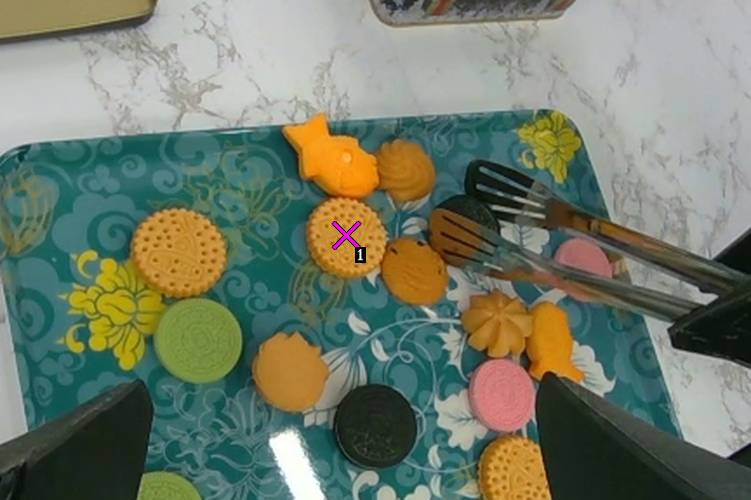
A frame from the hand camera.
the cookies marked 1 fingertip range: 9.8 inches
